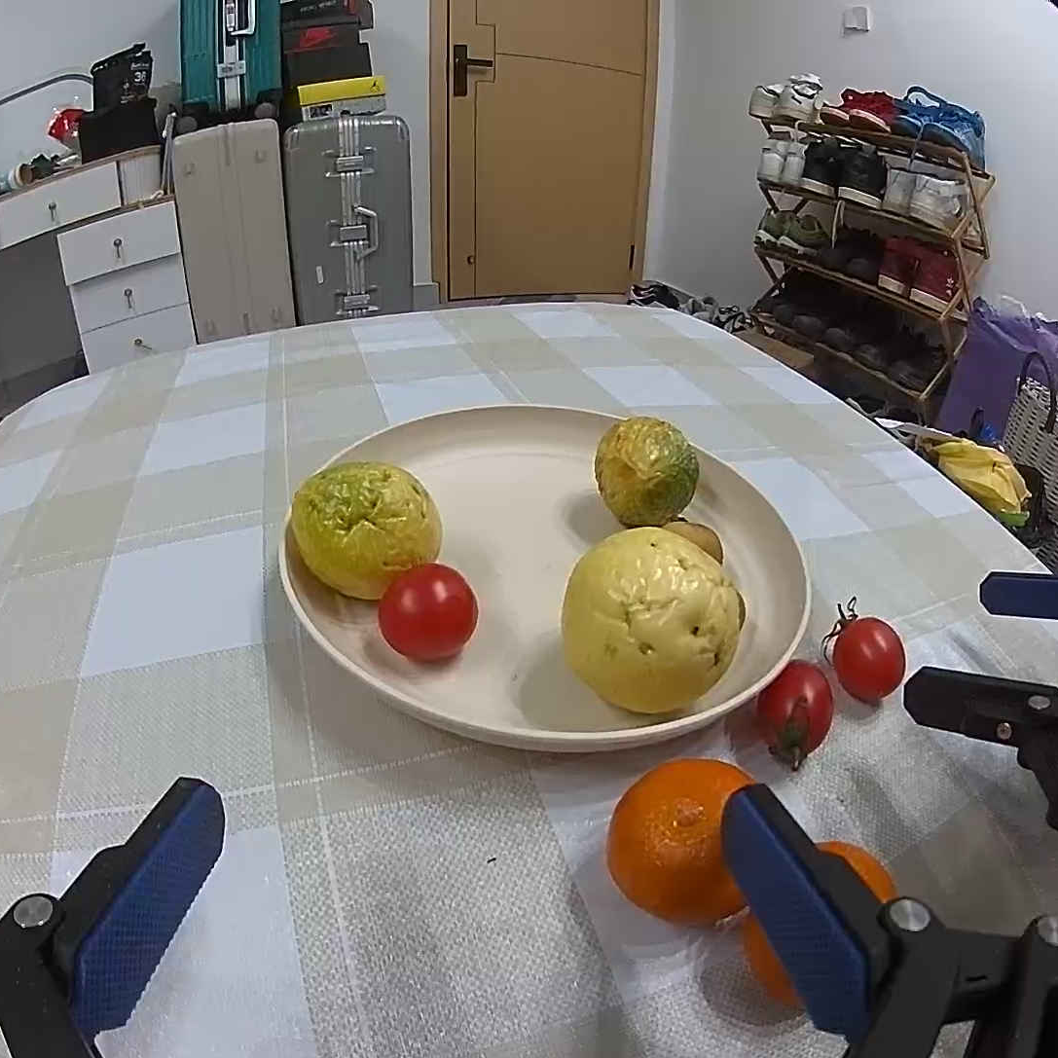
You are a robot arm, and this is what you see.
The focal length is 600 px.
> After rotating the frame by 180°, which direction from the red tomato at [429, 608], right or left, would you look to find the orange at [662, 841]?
left
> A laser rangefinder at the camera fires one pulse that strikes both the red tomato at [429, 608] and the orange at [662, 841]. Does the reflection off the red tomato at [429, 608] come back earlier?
no
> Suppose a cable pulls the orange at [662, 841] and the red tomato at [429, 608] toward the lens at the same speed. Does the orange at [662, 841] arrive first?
yes
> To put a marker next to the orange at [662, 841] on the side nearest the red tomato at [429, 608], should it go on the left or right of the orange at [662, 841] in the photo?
left
